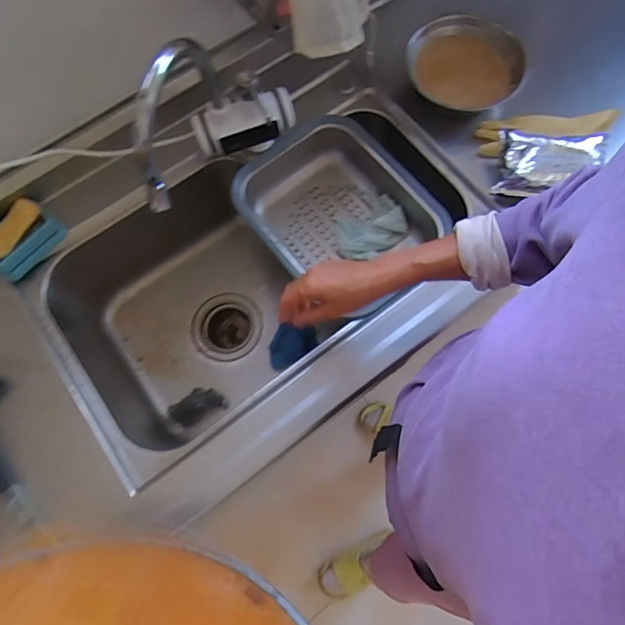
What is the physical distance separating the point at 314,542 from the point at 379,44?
121.9 cm

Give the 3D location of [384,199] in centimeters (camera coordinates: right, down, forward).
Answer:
(13.1, -20.6, 81.3)

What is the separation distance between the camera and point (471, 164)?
0.779 m

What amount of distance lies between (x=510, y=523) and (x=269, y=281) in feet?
2.327

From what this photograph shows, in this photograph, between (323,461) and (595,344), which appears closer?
(595,344)

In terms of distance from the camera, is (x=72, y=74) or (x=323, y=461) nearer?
(x=72, y=74)

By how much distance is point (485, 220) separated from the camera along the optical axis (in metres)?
0.476

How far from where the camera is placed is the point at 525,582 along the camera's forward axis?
23.2 centimetres

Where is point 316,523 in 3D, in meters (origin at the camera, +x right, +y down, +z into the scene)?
(0.012, 0.601, 1.273)

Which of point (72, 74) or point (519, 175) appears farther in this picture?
point (72, 74)

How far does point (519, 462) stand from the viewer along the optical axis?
24.5 centimetres

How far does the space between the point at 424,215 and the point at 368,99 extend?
0.785 ft

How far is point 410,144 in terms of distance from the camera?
0.801m

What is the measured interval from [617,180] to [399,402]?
0.356 metres

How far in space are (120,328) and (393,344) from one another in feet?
1.813

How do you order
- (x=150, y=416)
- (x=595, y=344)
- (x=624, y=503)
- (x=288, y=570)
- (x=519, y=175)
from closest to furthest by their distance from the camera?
(x=624, y=503) < (x=595, y=344) < (x=519, y=175) < (x=150, y=416) < (x=288, y=570)

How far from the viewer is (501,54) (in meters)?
0.781

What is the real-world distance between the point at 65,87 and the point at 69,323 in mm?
471

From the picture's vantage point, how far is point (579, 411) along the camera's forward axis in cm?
22.2

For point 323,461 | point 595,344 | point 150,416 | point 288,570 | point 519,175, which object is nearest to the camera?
point 595,344

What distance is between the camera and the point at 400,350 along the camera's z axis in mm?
663

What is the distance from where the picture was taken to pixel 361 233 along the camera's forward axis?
0.792 meters

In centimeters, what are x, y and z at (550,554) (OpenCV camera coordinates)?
(11.9, 12.1, 22.4)
